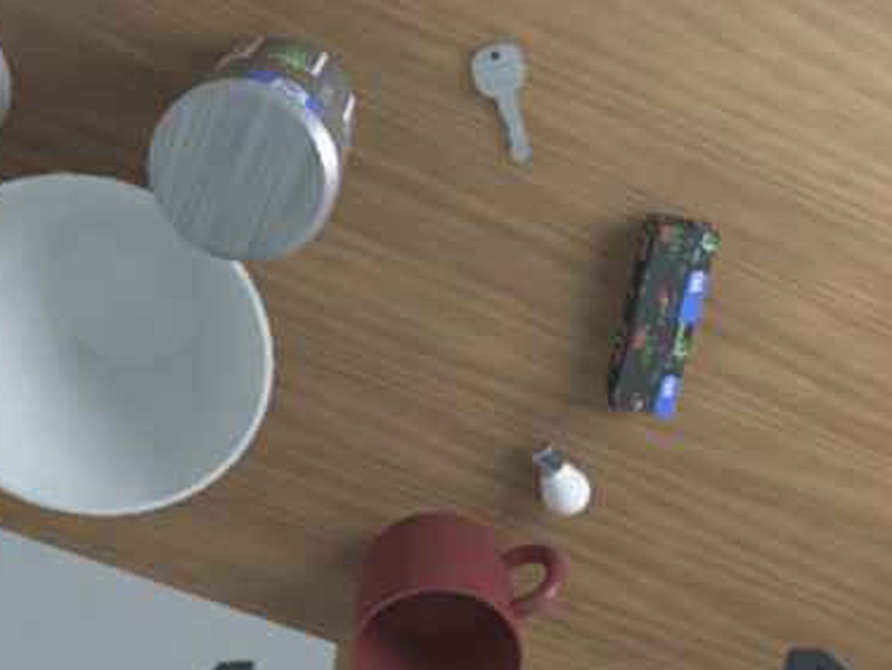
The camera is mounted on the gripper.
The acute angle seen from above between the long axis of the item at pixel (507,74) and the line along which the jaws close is 75°.
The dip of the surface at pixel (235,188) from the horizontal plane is 0°.
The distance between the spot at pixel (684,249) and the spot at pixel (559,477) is 131 millimeters.
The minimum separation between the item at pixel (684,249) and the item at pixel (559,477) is 35 millimeters.
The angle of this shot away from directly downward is 23°.
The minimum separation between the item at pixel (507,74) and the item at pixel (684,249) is 64 millimeters.
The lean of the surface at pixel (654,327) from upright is 90°.
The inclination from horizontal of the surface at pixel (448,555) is 88°.
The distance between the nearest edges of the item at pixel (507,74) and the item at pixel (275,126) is 55 millimeters.
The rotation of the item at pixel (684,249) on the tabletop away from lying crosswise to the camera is 80°.
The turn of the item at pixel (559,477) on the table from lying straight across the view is 62°.
